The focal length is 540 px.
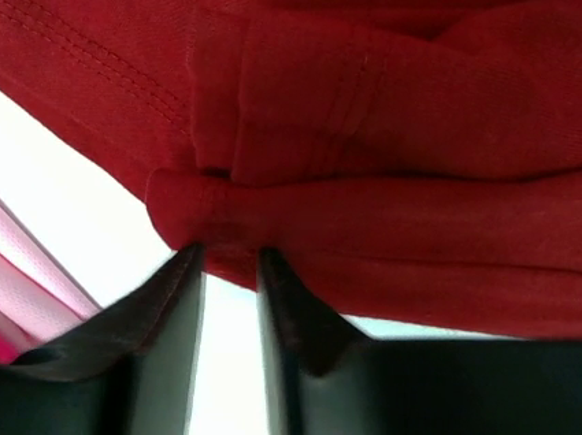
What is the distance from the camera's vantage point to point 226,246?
0.147 metres

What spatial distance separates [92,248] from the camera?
18.2 centimetres

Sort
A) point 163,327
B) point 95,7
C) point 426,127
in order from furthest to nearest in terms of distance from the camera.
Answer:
point 95,7, point 426,127, point 163,327

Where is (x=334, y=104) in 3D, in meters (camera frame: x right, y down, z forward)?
(0.009, -0.024, 0.113)

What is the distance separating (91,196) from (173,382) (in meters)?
0.086

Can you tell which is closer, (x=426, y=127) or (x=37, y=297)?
(x=426, y=127)

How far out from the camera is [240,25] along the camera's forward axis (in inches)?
4.17

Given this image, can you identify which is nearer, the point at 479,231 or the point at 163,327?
the point at 163,327

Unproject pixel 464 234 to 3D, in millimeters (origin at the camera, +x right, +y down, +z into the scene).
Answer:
(40, 4, 127)

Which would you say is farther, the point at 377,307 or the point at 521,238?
the point at 377,307

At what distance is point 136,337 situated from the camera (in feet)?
0.274

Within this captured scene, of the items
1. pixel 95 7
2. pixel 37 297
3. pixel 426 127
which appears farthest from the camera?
pixel 37 297

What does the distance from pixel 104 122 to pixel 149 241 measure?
0.044 metres

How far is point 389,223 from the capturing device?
12.8cm

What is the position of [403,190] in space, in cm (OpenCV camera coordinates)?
(2.5, -0.6, 12.5)

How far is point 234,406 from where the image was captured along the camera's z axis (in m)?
0.205

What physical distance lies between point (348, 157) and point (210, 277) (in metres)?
0.074

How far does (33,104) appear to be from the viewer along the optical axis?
15.6 cm

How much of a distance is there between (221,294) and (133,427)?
4.37 inches

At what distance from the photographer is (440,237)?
0.129 m

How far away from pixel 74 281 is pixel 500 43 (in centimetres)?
15.8

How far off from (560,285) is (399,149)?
0.053 m

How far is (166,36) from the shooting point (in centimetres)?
13.5
